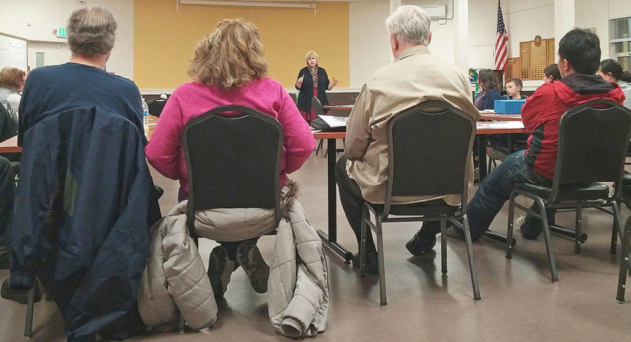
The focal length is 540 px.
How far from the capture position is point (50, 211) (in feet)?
5.85

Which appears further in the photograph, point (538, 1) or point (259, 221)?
point (538, 1)

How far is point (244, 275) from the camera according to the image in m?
2.64

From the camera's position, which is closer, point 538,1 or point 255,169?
point 255,169

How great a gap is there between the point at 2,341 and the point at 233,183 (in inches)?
38.9

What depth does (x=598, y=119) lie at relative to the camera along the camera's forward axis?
2355 mm

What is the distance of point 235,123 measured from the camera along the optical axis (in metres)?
1.91

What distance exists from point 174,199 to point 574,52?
3395mm

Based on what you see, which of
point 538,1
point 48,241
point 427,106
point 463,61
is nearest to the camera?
point 48,241

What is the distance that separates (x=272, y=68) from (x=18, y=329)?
1011 cm

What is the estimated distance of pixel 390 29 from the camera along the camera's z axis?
239 centimetres

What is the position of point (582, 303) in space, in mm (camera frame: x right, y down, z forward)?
(1085, 540, 2182)

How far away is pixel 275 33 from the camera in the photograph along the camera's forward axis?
38.8 ft

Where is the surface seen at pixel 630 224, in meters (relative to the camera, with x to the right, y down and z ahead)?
(1.25, 0.21, 2.12)

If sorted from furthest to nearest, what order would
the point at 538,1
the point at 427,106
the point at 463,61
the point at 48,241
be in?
the point at 538,1 → the point at 463,61 → the point at 427,106 → the point at 48,241

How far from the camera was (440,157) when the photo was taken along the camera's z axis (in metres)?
2.19

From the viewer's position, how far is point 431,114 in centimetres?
213

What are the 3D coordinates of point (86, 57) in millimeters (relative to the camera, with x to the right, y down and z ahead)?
(-828, -413, 1938)

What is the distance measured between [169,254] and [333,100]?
415 inches

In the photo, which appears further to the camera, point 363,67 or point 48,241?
point 363,67

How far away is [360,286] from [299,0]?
33.2 feet

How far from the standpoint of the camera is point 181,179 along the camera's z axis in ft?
6.89

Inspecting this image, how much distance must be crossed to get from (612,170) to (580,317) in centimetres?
78
